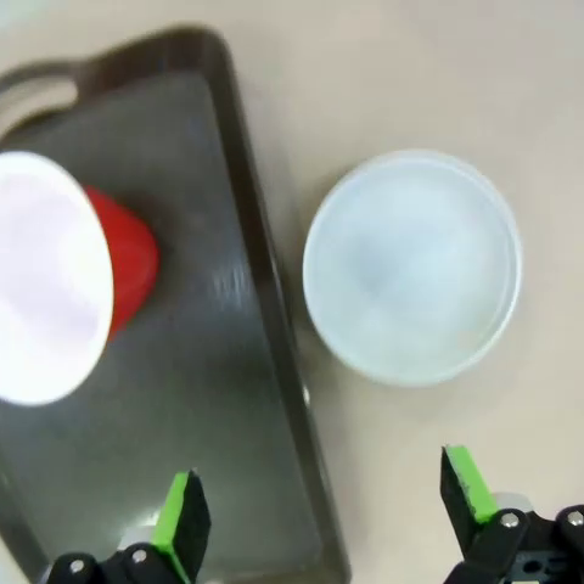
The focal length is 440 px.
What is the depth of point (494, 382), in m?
0.281
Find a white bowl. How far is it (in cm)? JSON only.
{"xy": [410, 265], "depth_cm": 25.4}
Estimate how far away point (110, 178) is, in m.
0.244
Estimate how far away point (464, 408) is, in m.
0.284
